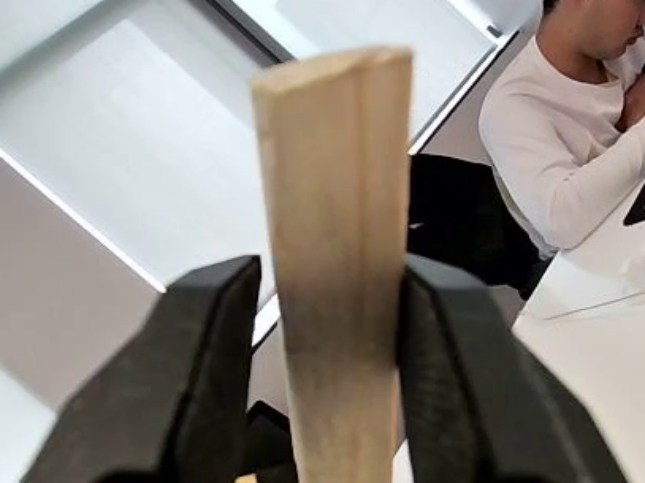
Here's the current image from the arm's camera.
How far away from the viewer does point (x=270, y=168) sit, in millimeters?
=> 79 mm
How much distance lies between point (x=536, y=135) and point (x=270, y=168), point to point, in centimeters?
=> 97.4 cm
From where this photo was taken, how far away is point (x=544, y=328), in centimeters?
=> 71.8 cm
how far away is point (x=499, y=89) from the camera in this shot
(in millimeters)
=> 1027 mm
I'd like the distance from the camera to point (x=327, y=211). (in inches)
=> 3.2 in
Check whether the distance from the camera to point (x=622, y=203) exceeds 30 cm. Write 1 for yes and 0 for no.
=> 1
